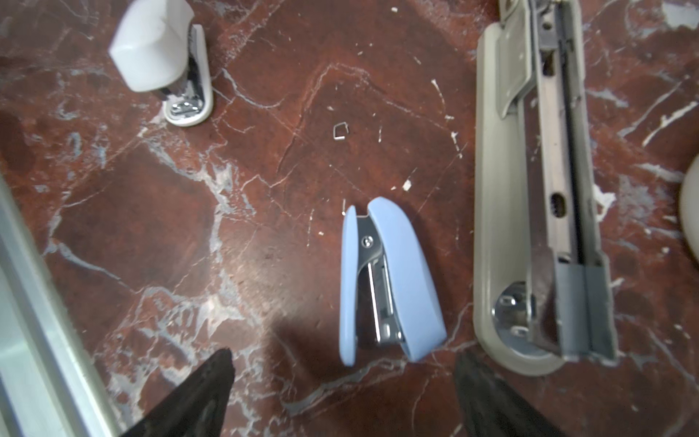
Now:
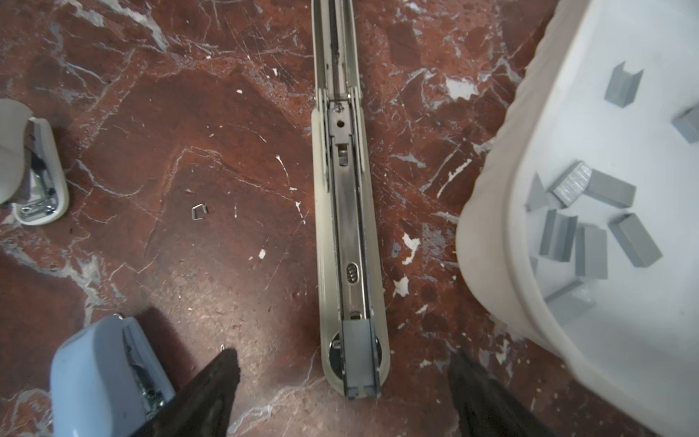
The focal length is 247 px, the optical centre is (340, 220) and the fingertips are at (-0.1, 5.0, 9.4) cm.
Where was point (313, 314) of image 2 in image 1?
[464, 263]
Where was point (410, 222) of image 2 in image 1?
[602, 172]
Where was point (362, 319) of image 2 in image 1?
[573, 265]
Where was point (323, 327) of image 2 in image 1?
[480, 279]
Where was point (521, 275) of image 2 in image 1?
out of view
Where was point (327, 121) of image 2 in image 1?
[533, 21]
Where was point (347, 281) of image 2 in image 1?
[550, 214]
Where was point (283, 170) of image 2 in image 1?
[438, 95]
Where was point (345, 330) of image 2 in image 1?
[556, 273]
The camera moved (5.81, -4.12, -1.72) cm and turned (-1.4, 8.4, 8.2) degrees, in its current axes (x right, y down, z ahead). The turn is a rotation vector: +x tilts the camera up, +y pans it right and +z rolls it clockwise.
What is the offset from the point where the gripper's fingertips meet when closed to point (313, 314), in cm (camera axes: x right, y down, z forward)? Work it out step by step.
Same point in image 1: (464, 263)
Lens distortion: small
Corrected for the turn = (464, 263) rotated by (1.4, -8.4, -8.2) degrees = (425, 240)
Parallax in x = 425 - 313 = 112 px
Pixels from centre = 425 - 340 = 85 px
Depth = (focal length * move right - pixels from centre * move ahead) / parallax = (247 * 5.81 - 85 * (-1.72)) / 112 = (1435.07 - (-146.2)) / 112 = 1581.27 / 112 = 14.1 cm
Right of the camera: about -1.6 cm
Down from the camera: about 5.1 cm
Offset = (right, down, depth) - fingertips = (-1.6, 5.1, 14.1) - (-0.1, 5.0, 9.4) = (-1.5, 0.1, 4.7) cm
Would the fingertips close on that exact spot? no
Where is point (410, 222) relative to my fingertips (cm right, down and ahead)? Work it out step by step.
Same point in image 1: (602, 172)
Lens distortion: small
Corrected for the turn = (602, 172) rotated by (1.4, -8.4, -8.2) degrees = (528, 142)
Parallax in x = 528 - 410 = 118 px
Pixels from centre = 528 - 340 = 188 px
Depth = (focal length * move right - pixels from centre * move ahead) / parallax = (247 * 5.81 - 188 * (-1.72)) / 118 = (1435.07 - (-323.36)) / 118 = 1758.43 / 118 = 14.9 cm
Right of the camera = (x - centre x) * depth / focal length = (410 - 340) * 14.9 / 247 = 4.2 cm
Down from the camera = (y - centre y) * depth / focal length = (222 - 220) * 14.9 / 247 = 0.1 cm
Offset = (right, down, depth) - fingertips = (4.2, 0.1, 14.9) - (-0.1, 5.0, 9.4) = (4.3, -4.9, 5.5) cm
Would the fingertips close on that exact spot? no
